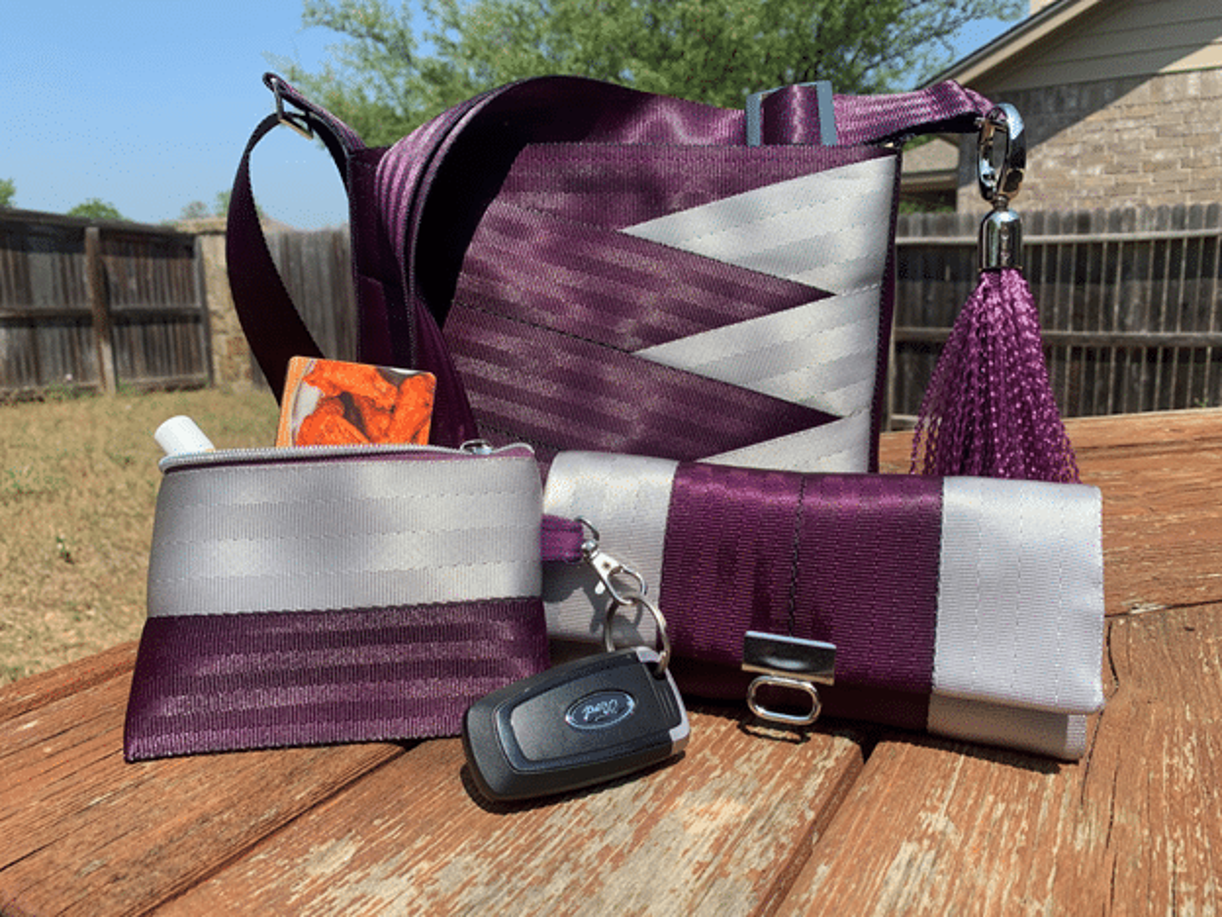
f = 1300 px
Query: What would you say the width of the small zippered pouch @ (335, 594) is, in inches? Leave out the unit.
Result: 5.4
Query: What would a ruler say the purple tassel @ (995, 351) is, lengthwise, in inches? Leave out the unit.
Result: 6.2
Query: What is the true length of the car key fob @ (574, 725), not its size in pixels, in inches? Leave out the unit.
Result: 2.7
Query: Estimate the physical length of the purple handbag @ (621, 263) from the picture. Report lengths in inches. Leave out the unit.
Result: 11.1
Query: I'd like the distance from the camera to the purple seat belt wallet @ (856, 586). Report lengths in inches. Leave out the unit.
Result: 16.8
Query: How far off is the car key fob @ (574, 725) from whoever took this picture, in inches? Leave out the unit.
Result: 15.6
Query: Quick one: is the car key fob @ (574, 725) under 1 inch wide? Return a boolean.
Result: false
